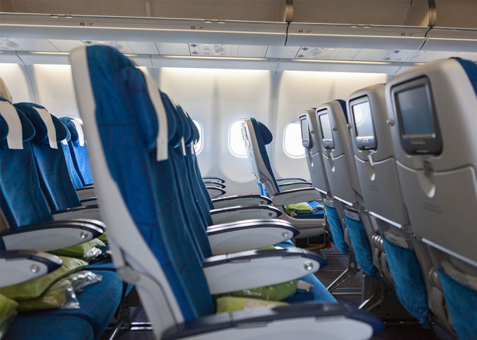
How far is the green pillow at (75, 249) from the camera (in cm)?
211.9
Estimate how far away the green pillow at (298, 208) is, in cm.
423.0
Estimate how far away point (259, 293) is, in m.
1.52
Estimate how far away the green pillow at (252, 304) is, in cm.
132.2
